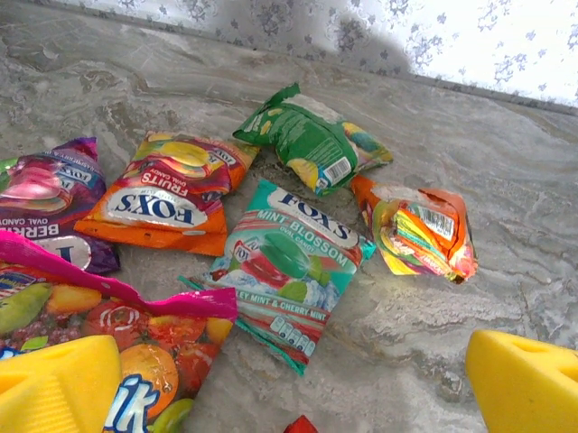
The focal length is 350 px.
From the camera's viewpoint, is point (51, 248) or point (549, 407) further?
point (51, 248)

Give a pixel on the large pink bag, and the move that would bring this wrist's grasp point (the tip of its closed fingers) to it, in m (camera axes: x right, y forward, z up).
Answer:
[90, 325], offset (-0.141, 0.152, -0.041)

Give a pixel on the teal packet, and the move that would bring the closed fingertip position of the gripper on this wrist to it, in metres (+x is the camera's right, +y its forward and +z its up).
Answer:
(289, 271), offset (-0.002, 0.203, -0.010)

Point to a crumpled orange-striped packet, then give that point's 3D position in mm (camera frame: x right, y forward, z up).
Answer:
(420, 230), at (97, 262, -10)

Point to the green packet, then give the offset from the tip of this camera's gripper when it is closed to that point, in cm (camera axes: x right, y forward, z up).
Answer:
(312, 140), offset (2.1, 27.1, 11.5)

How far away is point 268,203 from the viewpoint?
0.340 metres

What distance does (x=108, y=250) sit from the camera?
32.1 centimetres

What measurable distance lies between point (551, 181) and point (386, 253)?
0.884ft

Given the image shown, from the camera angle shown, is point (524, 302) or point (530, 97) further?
point (530, 97)

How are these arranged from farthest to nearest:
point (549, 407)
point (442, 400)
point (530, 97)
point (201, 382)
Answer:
point (530, 97), point (442, 400), point (201, 382), point (549, 407)

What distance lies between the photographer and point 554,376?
0.065 meters

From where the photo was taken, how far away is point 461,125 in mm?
468

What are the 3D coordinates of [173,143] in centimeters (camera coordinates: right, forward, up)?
(-12.3, 37.1, 7.7)

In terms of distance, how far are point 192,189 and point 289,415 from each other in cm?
21.9

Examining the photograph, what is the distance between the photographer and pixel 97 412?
0.084 meters

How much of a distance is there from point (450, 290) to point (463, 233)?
0.261 feet

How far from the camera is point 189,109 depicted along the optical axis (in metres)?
0.450

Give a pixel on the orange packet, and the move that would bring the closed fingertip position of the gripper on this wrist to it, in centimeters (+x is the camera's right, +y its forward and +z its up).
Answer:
(172, 194), offset (-11.3, 24.0, 5.7)

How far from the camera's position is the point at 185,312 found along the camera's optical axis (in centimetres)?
26.7

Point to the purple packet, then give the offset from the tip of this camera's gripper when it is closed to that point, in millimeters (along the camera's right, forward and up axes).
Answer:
[45,198], offset (-223, 223, 52)

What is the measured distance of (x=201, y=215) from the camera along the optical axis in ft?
1.105

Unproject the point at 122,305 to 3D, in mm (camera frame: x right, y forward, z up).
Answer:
(-124, 259, -65)

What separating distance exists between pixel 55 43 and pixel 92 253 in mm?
377
